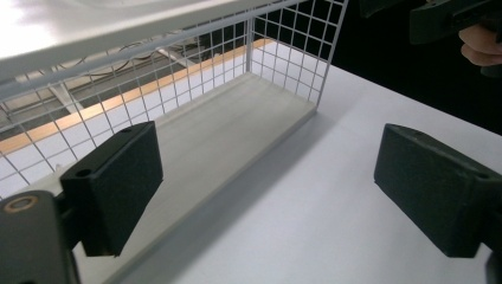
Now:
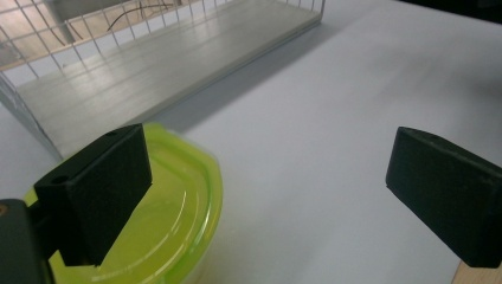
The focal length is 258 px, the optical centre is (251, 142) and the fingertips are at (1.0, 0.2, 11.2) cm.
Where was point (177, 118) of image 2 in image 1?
[184, 243]
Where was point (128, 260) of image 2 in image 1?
out of view
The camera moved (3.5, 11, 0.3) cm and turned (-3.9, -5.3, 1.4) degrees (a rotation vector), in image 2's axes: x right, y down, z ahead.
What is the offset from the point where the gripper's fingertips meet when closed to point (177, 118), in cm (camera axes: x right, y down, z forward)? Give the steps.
Same point in image 1: (184, 243)
Lens distortion: small
Corrected for the turn = (184, 243) rotated by (3.9, 5.3, -1.4) degrees = (212, 223)
Shift in y = 223 − 118 = 105 px
Pixels from centre = 223 − 142 = 81 px
Depth = (focal length × move down − pixels from centre × move ahead) ÷ shift = (258 × 11 − 81 × 0.3) ÷ 105 = (2838 − 24.3) ÷ 105 = 2813.7 ÷ 105 = 26.8 cm
Right of the camera = (x − centre x) × depth ÷ focal length = (177 − 251) × 26.8 ÷ 258 = -7.7 cm
Down from the camera = (y − centre y) × depth ÷ focal length = (118 − 142) × 26.8 ÷ 258 = -2.5 cm
Offset = (right, down, depth) − fingertips = (-7.7, -2.5, 26.8) − (1.0, 0.2, 11.2) = (-8.7, -2.7, 15.6) cm
Between the fingers? no
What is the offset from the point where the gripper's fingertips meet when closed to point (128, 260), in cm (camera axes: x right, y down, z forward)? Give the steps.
Same point in image 1: out of view, so can't triangulate
Estimated depth ≈ 16.4 cm
Right of the camera = (x − centre x) × depth ÷ focal length = (128 − 251) × 16.4 ÷ 258 = -7.8 cm
Down from the camera = (y − centre y) × depth ÷ focal length = (260 − 142) × 16.4 ÷ 258 = 7.5 cm
Offset = (right, down, depth) − fingertips = (-7.8, 7.5, 16.4) − (1.0, 0.2, 11.2) = (-8.8, 7.3, 5.2) cm
Between the fingers? no
